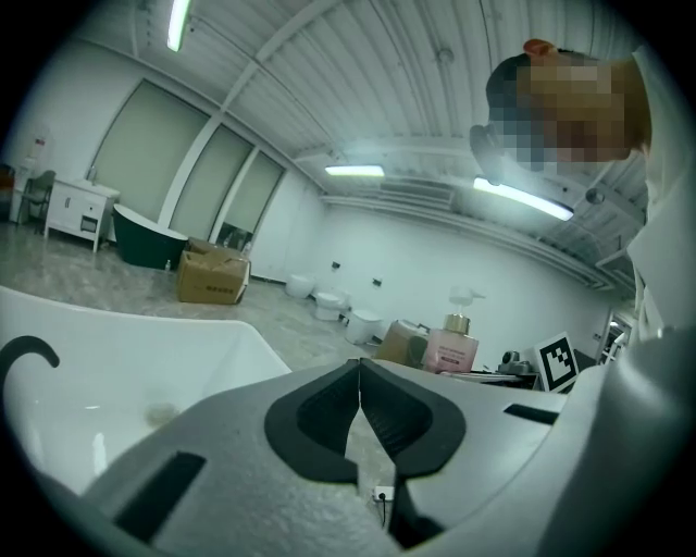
Could you estimate how far the point at (476, 222) is from the camera? In metres, please. Answer in JSON. -> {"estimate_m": 2.25}
How long would a straight line from the point at (476, 222) to the point at (232, 225) be? In metres, please. Answer in JSON. -> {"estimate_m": 4.60}
Where along the depth axis is the point at (325, 286), counting from the camera? In metres, please. Answer in JSON. -> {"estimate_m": 4.04}
For this image, is the point at (232, 225) less than 2 metres away from the camera? Answer in JSON. -> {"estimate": false}
